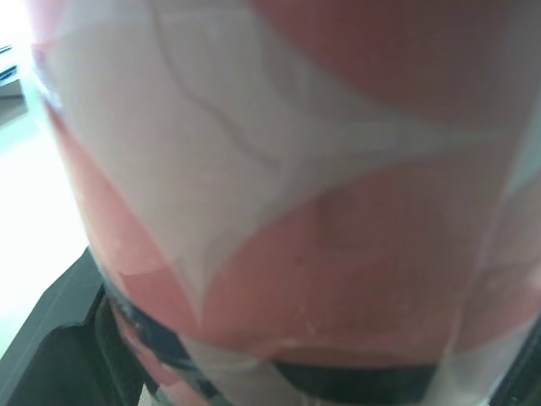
(1) Tell me how far into the scene the point at (x=221, y=56) sits, measured from the camera.
[A] 7.6in
[B] 3.7in
[C] 0.9in
[D] 1.8in
Solution: [D]
(2) How far away from the viewer does the point at (x=462, y=112) sit?
[A] 1.9in
[B] 3.6in
Solution: [A]
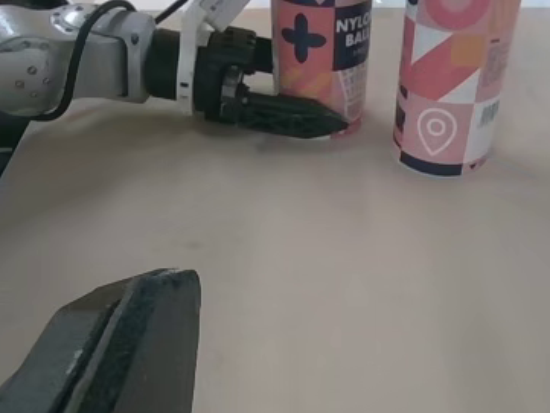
(3) Tell me how far into the scene the point at (x=439, y=64) sits, measured from the camera.
[A] 26.5in
[B] 6.6in
[C] 13.2in
Solution: [C]
(4) How far away from the viewer does the point at (x=79, y=372) sit?
[A] 2.6in
[B] 1.8in
Solution: [A]
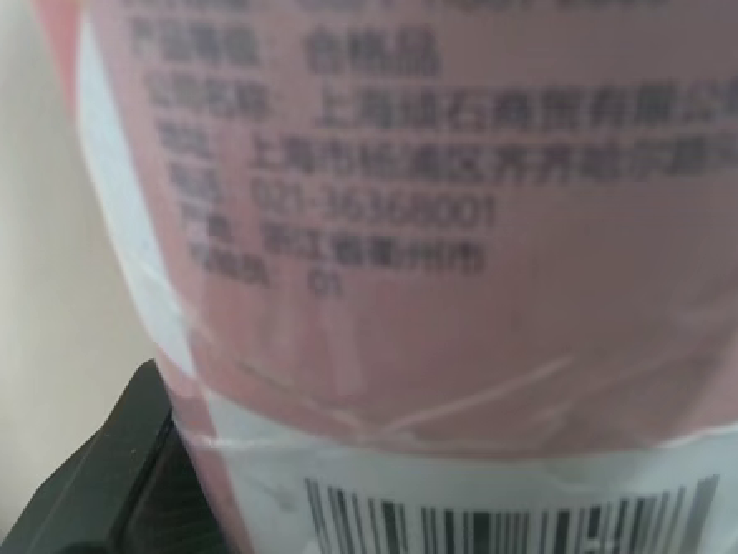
(5) Tell me how far into the scene the point at (x=446, y=156) sits, measured from the camera.
[A] 6.6in
[B] 4.1in
[C] 2.5in
[D] 1.5in
Solution: [D]
(6) How far away from the viewer does the point at (x=387, y=181) sit?
[A] 1.1in
[B] 1.6in
[C] 0.8in
[D] 0.5in
Solution: [B]
